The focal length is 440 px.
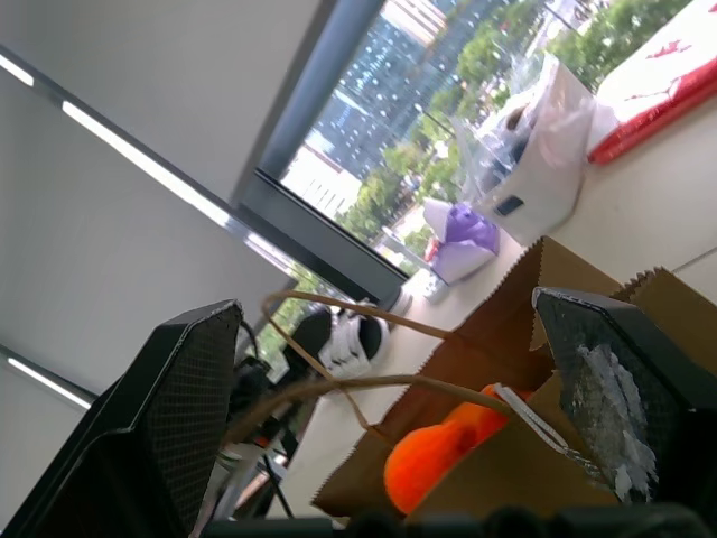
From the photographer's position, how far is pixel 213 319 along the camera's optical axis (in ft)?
0.286

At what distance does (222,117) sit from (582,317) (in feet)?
3.527

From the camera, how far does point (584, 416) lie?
8.6cm

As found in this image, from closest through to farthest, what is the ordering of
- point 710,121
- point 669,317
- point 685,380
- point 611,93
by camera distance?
point 685,380
point 669,317
point 710,121
point 611,93

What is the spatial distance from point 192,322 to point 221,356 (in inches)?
0.58

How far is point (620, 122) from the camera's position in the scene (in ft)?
1.573

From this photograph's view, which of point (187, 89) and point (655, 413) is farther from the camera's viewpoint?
point (187, 89)

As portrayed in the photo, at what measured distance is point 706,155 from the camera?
0.359 m

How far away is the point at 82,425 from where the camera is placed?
0.061 m

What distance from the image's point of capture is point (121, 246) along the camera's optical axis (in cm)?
132.2

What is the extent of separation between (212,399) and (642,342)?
7.6 cm

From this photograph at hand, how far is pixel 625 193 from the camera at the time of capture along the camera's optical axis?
43.0 centimetres

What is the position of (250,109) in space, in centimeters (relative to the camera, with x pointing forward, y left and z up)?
(100.7, 23.3, 36.5)

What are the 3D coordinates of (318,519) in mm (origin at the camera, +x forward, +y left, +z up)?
(53, 4, -30)

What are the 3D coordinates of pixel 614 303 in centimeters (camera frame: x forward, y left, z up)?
(7.9, -4.7, -0.6)

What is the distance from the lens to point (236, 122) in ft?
3.384

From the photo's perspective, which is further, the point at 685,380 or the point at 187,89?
the point at 187,89

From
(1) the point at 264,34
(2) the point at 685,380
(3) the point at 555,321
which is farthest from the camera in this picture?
(1) the point at 264,34

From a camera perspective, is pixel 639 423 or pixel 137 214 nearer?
pixel 639 423

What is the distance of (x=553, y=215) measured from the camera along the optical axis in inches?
20.24

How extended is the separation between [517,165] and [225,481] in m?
0.440

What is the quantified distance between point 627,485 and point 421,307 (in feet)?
2.210
